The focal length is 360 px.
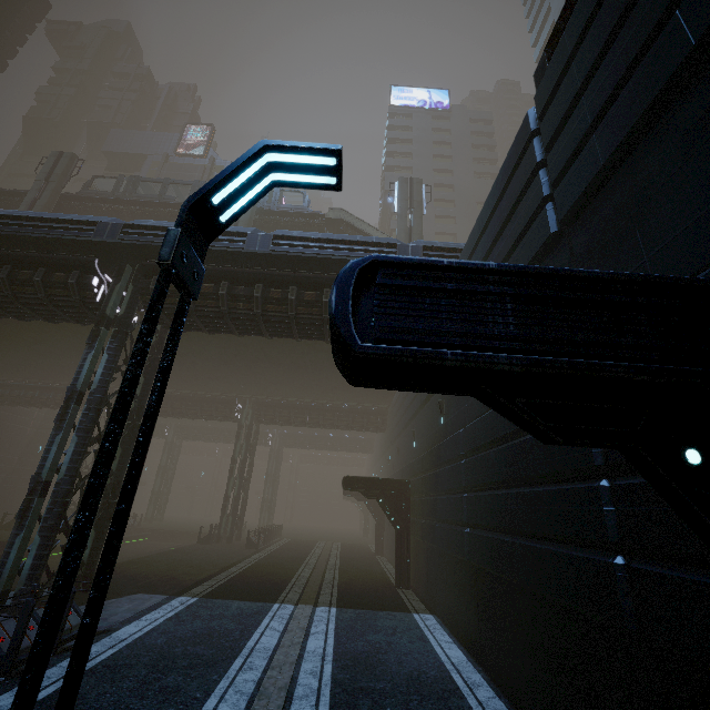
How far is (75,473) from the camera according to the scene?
37.9 feet

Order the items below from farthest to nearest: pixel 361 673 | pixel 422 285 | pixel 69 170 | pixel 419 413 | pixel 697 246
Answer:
pixel 69 170
pixel 419 413
pixel 361 673
pixel 697 246
pixel 422 285

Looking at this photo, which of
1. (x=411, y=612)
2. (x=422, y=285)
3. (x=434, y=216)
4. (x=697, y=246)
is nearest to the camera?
(x=422, y=285)

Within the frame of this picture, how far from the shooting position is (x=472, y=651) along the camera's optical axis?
9.40m

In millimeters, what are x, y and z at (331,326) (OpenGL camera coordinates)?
(-143, 169, -2125)

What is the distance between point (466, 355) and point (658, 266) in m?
4.11

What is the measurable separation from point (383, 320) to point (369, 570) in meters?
23.2

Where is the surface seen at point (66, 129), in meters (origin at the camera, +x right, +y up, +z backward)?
(-55.31, 43.20, -67.94)

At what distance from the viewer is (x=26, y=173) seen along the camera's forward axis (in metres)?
64.2

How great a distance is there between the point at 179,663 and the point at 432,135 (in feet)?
212

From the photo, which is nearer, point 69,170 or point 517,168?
point 517,168

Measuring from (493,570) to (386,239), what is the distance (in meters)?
12.1

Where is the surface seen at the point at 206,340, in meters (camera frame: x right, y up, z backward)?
(-8.85, 0.90, -21.22)

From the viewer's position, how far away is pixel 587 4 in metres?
5.95

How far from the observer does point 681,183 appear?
4.16 metres

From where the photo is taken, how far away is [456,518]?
35.5 ft

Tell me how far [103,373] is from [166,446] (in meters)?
37.8

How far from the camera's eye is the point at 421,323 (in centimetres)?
211

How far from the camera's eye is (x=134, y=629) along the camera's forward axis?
964cm

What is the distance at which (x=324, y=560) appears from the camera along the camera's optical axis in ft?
77.6

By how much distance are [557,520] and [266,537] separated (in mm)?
29538

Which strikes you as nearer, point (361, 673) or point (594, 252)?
point (594, 252)

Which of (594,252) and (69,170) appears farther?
(69,170)
